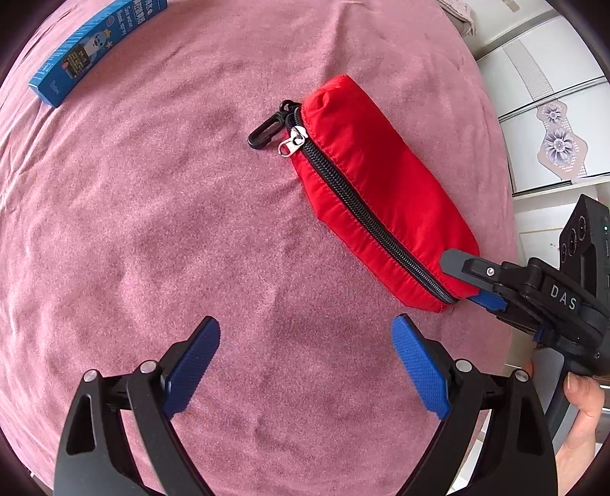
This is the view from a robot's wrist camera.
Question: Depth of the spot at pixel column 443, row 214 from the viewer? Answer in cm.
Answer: Around 15 cm

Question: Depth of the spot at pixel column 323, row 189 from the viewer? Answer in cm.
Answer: Around 13 cm

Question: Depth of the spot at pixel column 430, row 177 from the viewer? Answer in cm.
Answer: Around 15 cm

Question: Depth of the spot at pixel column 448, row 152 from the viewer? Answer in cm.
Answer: Around 20 cm

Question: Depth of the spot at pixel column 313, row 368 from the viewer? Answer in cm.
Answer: Around 15 cm

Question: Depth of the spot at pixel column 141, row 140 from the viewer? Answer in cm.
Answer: Around 12 cm

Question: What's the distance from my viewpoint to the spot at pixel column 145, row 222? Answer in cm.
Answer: Around 12 cm

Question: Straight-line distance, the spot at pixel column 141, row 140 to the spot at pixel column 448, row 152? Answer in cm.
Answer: Around 28 cm

